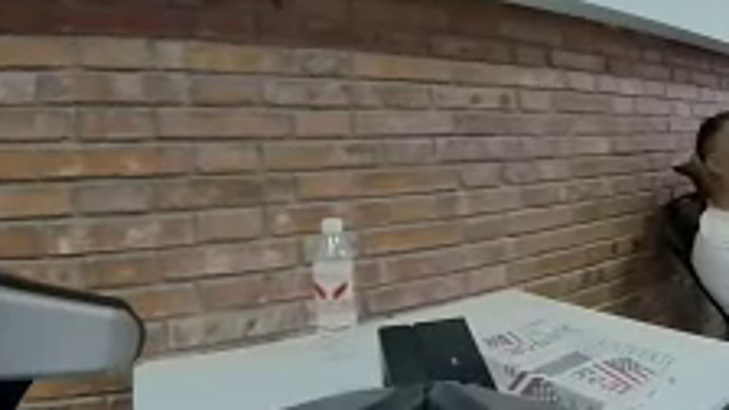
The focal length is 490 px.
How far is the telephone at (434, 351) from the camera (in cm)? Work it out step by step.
Real size ≈ 12.1 cm
Edges: (382, 351), (480, 351)
Size in pixels = 480 - 382 = 98 px
Depth = focal length · real size / size in pixels = 490 · 12.1 / 98 = 60.5 cm
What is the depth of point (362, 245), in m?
0.94
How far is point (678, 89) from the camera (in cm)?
159.7
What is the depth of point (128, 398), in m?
0.69
